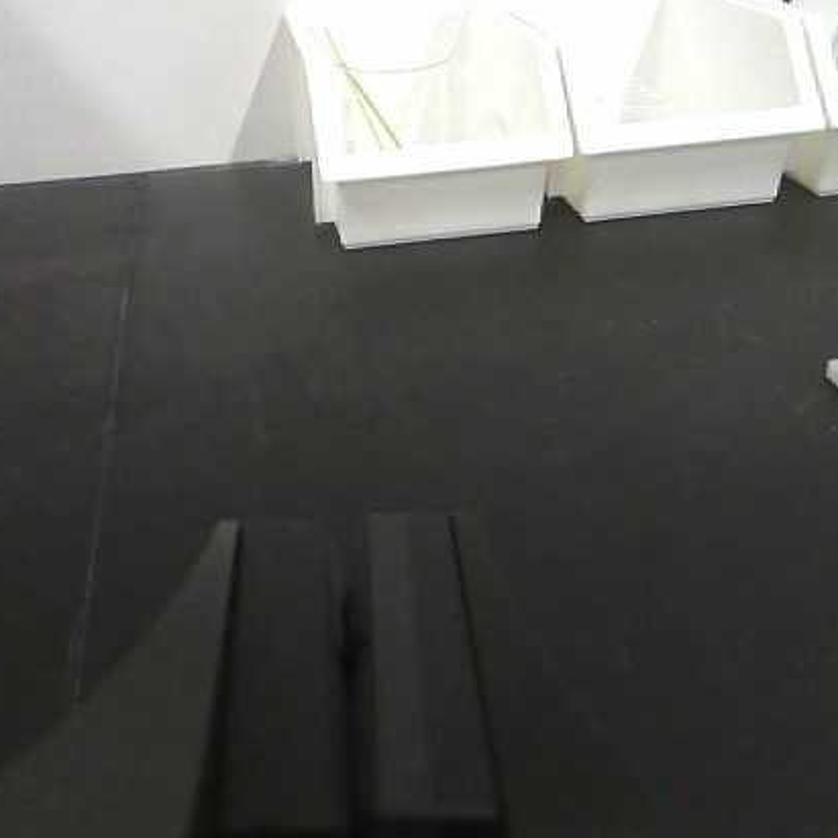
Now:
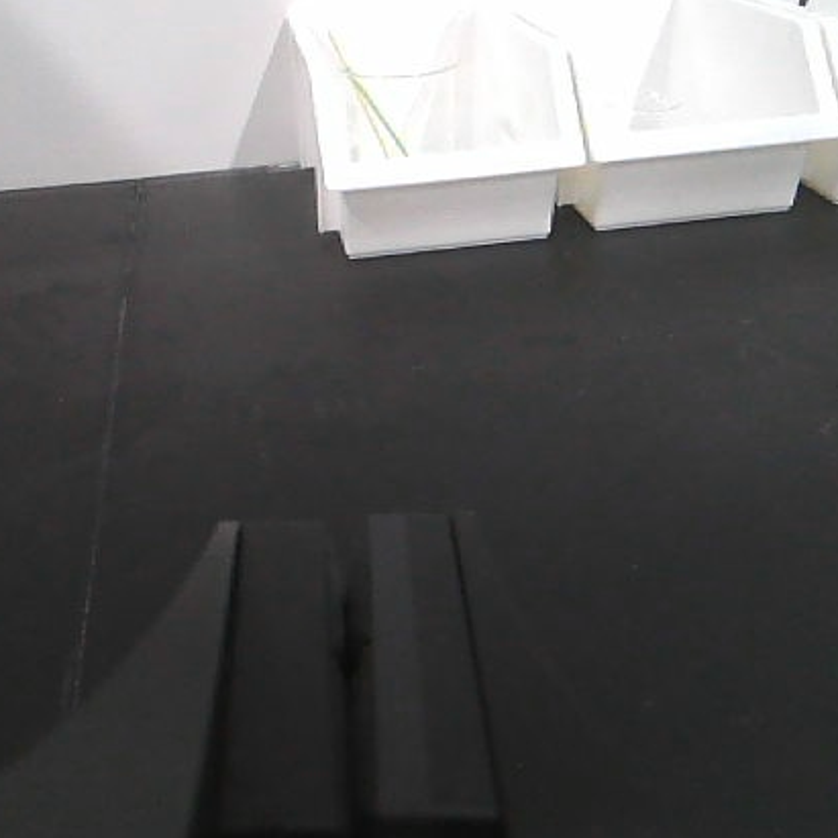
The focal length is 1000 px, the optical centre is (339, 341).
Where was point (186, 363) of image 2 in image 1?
[186, 349]
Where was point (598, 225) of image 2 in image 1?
[586, 216]
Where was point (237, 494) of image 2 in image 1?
[235, 471]
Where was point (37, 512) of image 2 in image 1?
[43, 488]
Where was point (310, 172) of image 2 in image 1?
[307, 165]
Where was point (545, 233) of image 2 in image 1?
[535, 223]
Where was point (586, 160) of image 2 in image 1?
[574, 152]
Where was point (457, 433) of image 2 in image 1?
[447, 413]
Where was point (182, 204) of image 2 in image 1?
[181, 197]
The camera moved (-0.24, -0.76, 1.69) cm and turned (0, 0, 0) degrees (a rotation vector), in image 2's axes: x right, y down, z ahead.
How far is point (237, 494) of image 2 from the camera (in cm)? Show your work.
In image 1: (235, 471)
Lens distortion: small
With the camera's turn undone = (235, 471) rotated by (0, 0, 0) degrees = (235, 471)
Parallax in y = 471 − 494 = -23 px
Pixels from centre = 471 − 341 = 130 px
Depth = (focal length × move down − pixels from centre × move ahead) ÷ parallax = (1000 × (-0.76) − 130 × 1.69) ÷ (-23) = (-760 − 219.7) ÷ (-23) = -979.7 ÷ (-23) = 42.6 cm
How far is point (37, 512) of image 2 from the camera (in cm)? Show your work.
In image 1: (43, 488)
Lens distortion: small
With the camera's turn undone = (43, 488) rotated by (0, 0, 0) degrees = (43, 488)
Parallax in y = 488 − 512 = -24 px
Pixels from centre = 488 − 341 = 147 px
Depth = (focal length × move down − pixels from centre × move ahead) ÷ parallax = (1000 × (-0.76) − 147 × 1.69) ÷ (-24) = (-760 − 248.43) ÷ (-24) = -1008.43 ÷ (-24) = 42.0 cm
